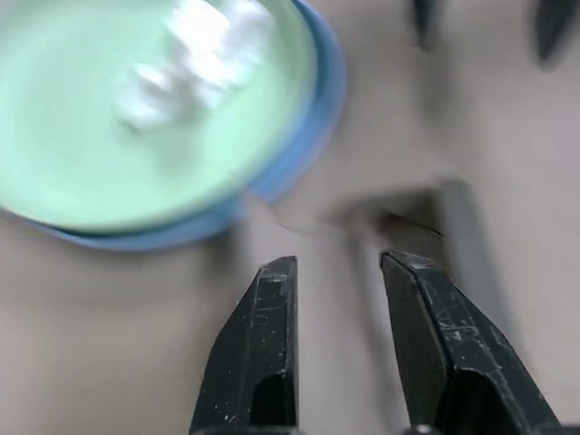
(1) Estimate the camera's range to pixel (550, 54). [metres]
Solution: It's 0.146 metres away.
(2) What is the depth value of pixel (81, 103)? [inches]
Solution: Approximately 9.0 inches.
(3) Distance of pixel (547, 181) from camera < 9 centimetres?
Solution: nope
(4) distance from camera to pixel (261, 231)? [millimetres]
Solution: I'd say 175 millimetres.
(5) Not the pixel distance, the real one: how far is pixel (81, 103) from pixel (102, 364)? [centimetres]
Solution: Around 14.7 centimetres, point to point.
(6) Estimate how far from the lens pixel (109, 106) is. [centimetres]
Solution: Around 22.4 centimetres.
